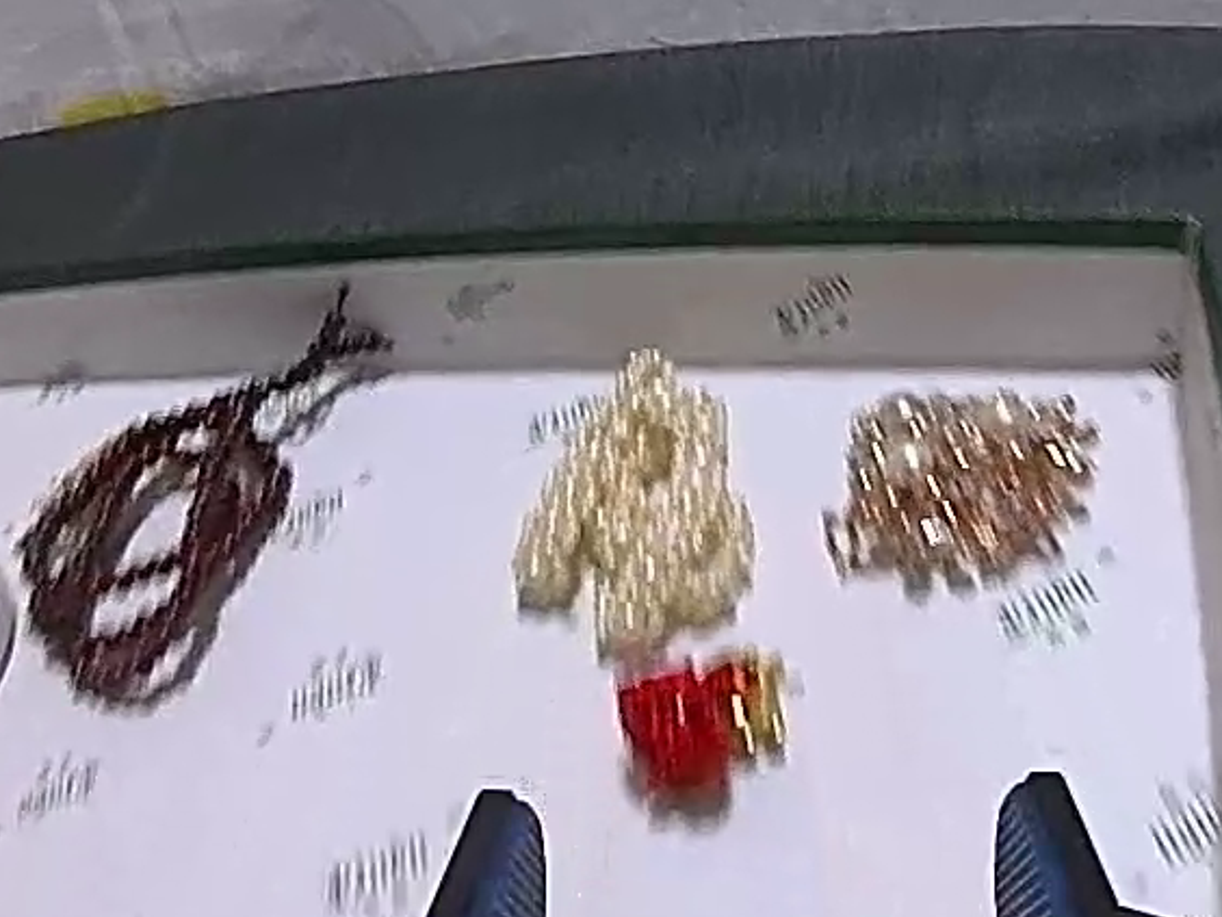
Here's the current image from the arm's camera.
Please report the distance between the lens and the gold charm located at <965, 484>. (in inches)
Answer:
9.2 inches
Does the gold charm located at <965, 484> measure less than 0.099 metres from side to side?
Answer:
Yes
